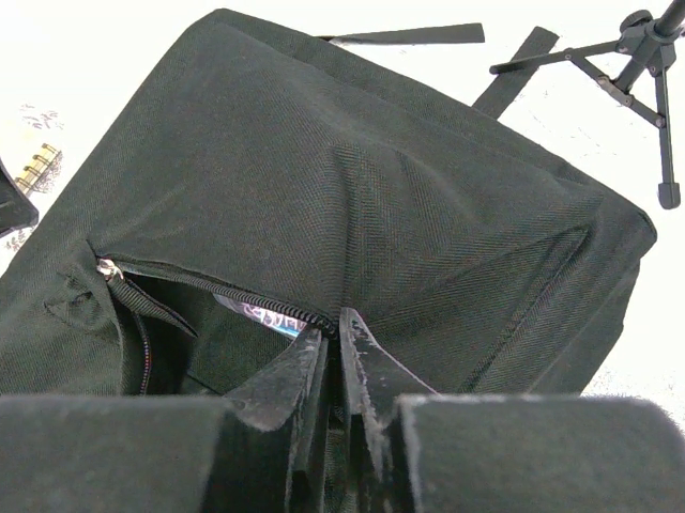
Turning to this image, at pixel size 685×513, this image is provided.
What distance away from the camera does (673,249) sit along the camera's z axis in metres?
0.36

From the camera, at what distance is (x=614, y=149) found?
1.283 ft

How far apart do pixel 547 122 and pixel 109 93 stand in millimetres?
404

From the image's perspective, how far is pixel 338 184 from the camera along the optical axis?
0.573 feet

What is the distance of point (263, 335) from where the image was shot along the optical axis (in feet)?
0.79

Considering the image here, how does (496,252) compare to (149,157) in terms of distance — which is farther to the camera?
(149,157)

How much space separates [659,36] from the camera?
33.4 centimetres

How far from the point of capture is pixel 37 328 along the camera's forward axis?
228 mm

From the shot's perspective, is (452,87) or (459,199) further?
(452,87)

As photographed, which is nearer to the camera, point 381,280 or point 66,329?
point 381,280

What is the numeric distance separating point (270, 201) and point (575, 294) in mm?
131

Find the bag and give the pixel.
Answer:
(361, 192)

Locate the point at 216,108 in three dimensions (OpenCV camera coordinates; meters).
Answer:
(-0.060, -0.071, 0.221)

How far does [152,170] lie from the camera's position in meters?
0.22

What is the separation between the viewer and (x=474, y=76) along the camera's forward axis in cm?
42.3

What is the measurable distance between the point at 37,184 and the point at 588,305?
1.452 feet

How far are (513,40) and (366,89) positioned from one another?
0.866 ft

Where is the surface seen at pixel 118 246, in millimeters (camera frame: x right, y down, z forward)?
(-101, -5, 206)
